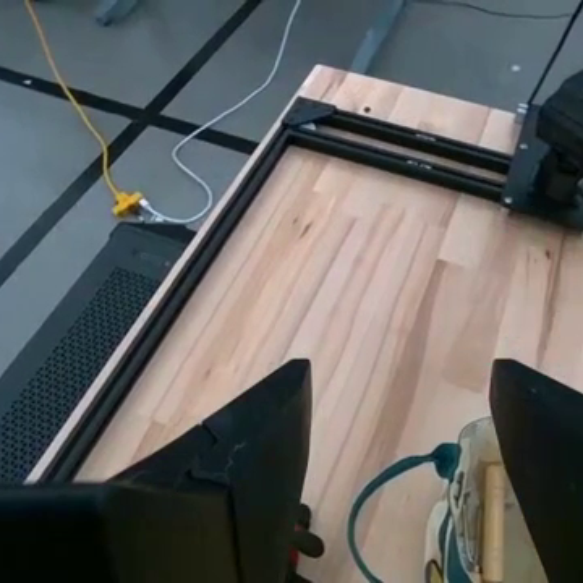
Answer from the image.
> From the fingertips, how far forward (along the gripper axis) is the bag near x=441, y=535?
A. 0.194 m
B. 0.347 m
A
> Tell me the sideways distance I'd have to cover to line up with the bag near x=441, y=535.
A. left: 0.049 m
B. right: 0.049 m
B
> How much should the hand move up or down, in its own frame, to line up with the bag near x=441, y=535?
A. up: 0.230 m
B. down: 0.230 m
B
